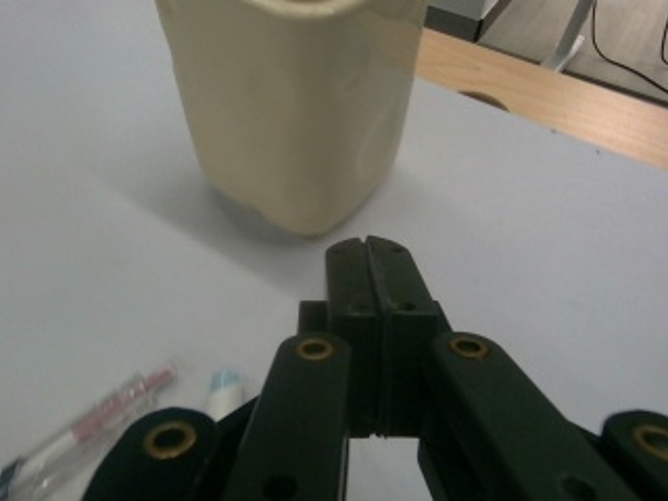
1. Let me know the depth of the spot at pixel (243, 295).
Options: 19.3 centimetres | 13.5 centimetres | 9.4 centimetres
19.3 centimetres
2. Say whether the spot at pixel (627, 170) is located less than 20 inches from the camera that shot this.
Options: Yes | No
Yes
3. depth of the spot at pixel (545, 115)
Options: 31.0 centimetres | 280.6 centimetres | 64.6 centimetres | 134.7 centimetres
31.0 centimetres
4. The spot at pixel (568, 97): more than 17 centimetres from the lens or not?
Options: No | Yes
Yes
